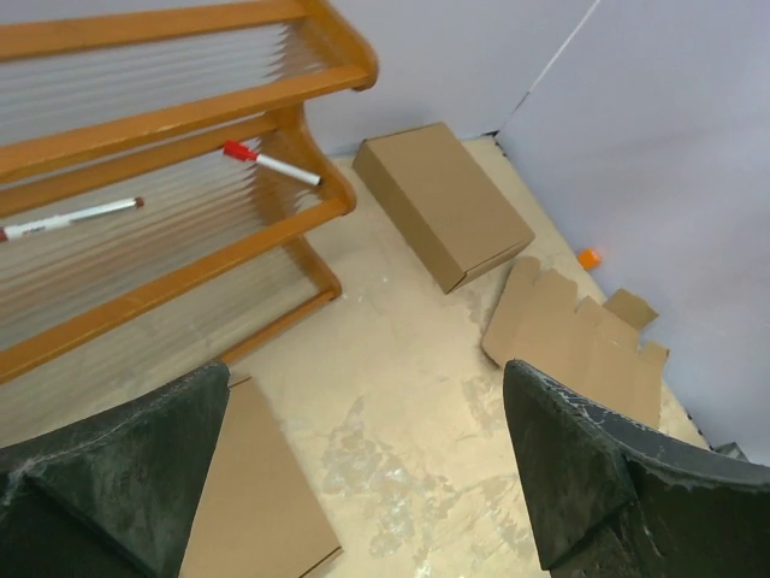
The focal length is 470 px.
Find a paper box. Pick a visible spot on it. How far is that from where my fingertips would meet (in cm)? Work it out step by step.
Where the fingertips would meet: pixel (365, 372), depth ≈ 14.8 cm
Paper box: pixel (442, 201), depth ≈ 71.6 cm
Ahead = object depth - fingertip depth = 71.6 - 14.8 = 56.8 cm
Right of the fingertips ≈ 8.6 cm
Down from the fingertips ≈ -16.4 cm
Total distance = √(ahead² + right² + down²) = √(56.8² + 8.6² + (-16.4)²) = 59.7 cm
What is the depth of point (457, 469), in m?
0.58
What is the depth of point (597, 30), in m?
0.80
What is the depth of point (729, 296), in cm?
74.6
